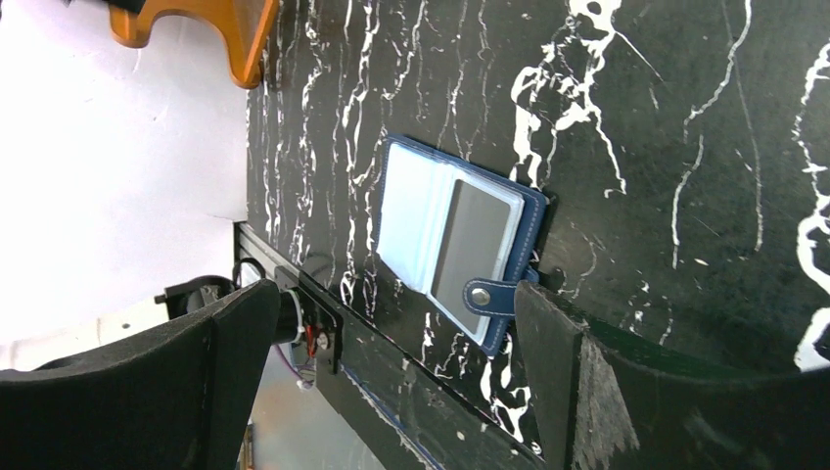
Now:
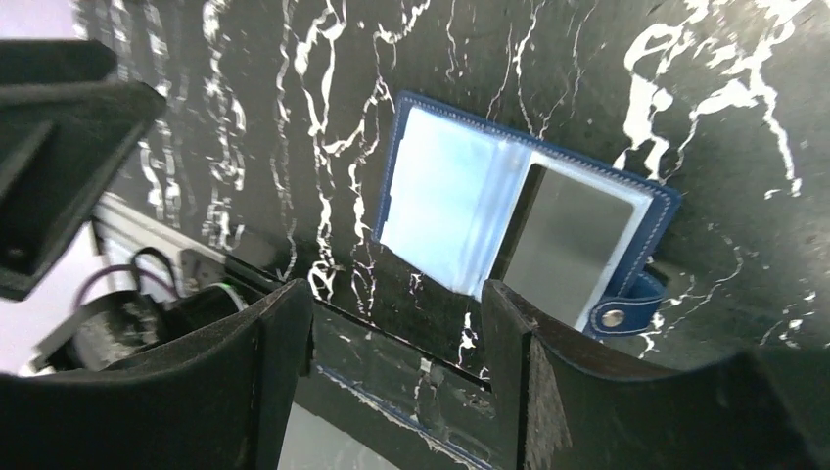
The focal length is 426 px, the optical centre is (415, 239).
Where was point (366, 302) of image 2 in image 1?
[370, 305]
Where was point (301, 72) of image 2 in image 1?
[345, 126]
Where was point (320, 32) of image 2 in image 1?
[355, 97]
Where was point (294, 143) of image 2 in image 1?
[338, 178]
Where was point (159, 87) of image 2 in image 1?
[278, 145]
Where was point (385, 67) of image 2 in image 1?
[385, 117]
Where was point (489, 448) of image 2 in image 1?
[445, 452]
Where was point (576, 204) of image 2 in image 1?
[479, 209]
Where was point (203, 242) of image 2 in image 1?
[288, 259]
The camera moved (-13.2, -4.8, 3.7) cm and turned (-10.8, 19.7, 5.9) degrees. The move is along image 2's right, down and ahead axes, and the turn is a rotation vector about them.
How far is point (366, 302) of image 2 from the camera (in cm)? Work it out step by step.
In image 1: (370, 305)
Lens distortion: small
Without the rotation = (370, 305) rotated by (10.8, -19.7, -5.9) degrees = (215, 239)
Shift in x = 215 − 366 = -151 px
Pixels from centre = 215 − 415 = -200 px
Depth = (focal length × move right − pixels from centre × move ahead) ÷ shift = (426 × (-13.2) − (-200) × 3.7) ÷ (-151) = (-5623.2 − (-740)) ÷ (-151) = -4883.2 ÷ (-151) = 32.3 cm
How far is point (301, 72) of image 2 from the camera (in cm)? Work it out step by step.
In image 1: (345, 126)
Lens distortion: small
Without the rotation = (345, 126) rotated by (10.8, -19.7, -5.9) degrees = (146, 29)
Shift in x = 146 − 301 = -155 px
Pixels from centre = 146 − 415 = -269 px
Depth = (focal length × move right − pixels from centre × move ahead) ÷ shift = (426 × (-13.2) − (-269) × 3.7) ÷ (-155) = (-5623.2 − (-995.3)) ÷ (-155) = -4627.9 ÷ (-155) = 29.9 cm
